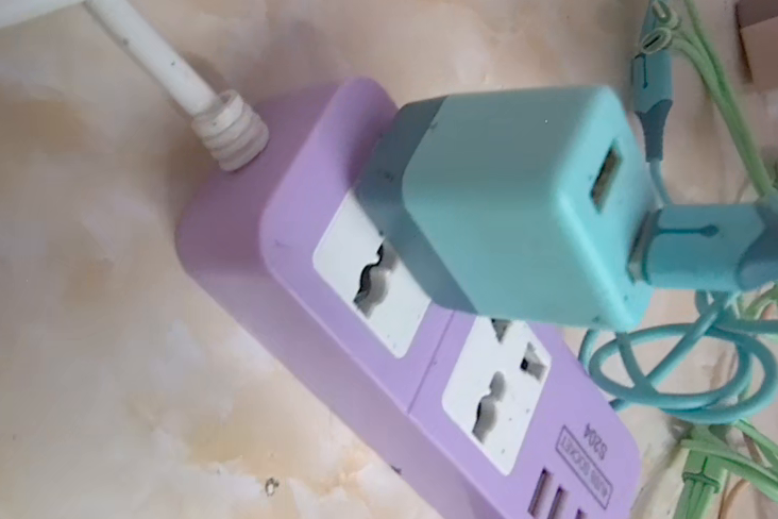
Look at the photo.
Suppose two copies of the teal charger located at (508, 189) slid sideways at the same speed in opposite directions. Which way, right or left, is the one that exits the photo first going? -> right
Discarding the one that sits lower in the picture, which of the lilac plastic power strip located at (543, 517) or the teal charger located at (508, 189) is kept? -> the teal charger
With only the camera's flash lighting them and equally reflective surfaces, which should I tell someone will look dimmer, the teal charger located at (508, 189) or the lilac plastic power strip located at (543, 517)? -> the lilac plastic power strip
